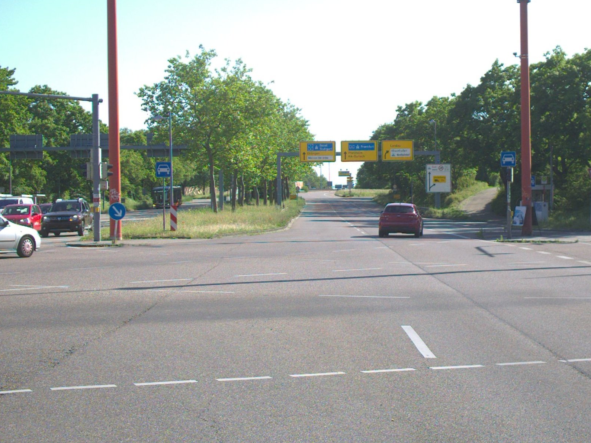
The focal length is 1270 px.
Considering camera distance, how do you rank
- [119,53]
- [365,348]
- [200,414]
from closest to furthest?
[200,414] < [365,348] < [119,53]

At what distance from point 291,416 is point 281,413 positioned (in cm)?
17

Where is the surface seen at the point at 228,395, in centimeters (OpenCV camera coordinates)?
(-54, 139, 1023)

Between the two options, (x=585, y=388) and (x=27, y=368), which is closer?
(x=585, y=388)

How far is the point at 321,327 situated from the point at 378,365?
11.3 feet

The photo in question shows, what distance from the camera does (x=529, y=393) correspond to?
34.6ft

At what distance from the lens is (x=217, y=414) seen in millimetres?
9529

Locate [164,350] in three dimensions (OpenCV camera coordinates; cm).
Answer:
(-135, 132, 1312)

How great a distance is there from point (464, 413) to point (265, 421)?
1.52m

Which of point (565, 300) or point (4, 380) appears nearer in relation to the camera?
point (4, 380)

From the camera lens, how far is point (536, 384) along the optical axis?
1094 cm

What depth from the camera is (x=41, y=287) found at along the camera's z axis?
861 inches

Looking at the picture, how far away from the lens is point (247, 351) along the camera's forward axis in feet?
43.0

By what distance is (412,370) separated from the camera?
11.8 m

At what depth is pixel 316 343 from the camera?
1380 centimetres

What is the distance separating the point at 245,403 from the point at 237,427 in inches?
44.2

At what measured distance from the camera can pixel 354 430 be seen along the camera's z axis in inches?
346

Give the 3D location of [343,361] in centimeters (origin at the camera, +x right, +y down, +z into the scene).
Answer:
(47, 135, 1238)

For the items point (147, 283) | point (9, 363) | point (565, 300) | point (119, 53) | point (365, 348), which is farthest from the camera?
point (119, 53)

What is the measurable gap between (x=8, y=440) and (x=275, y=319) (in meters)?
8.24

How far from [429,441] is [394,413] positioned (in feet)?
3.95

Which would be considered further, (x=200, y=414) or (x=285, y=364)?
(x=285, y=364)

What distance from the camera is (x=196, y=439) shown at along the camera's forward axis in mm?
8340
